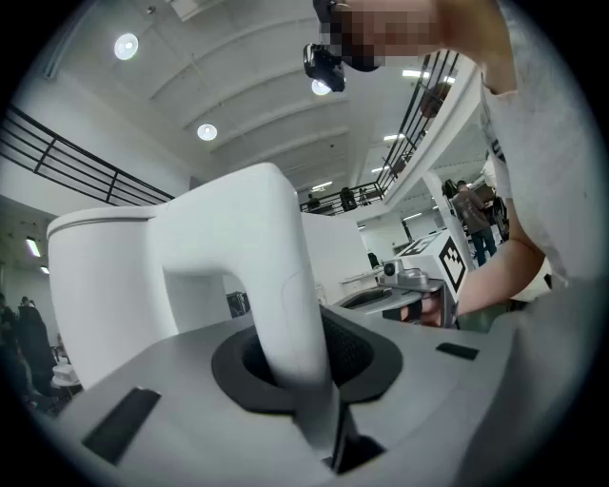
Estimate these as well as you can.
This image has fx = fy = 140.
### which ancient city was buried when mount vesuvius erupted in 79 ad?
pompeii

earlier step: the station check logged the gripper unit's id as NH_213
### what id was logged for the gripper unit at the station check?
the gripper unit's id was logged as NH_213.

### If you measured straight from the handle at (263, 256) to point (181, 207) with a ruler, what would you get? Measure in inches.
I get 2.2 inches.

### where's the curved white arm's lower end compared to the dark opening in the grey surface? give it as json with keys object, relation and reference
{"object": "curved white arm's lower end", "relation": "in", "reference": "dark opening in the grey surface"}

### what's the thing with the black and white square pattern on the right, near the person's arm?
it's a white box-shaped piece with a black and white fiducial marker on it.

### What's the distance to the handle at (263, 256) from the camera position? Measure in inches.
It's about 2.4 inches away.

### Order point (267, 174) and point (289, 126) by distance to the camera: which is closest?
Point (267, 174) is the nearer one.

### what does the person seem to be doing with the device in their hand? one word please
holding

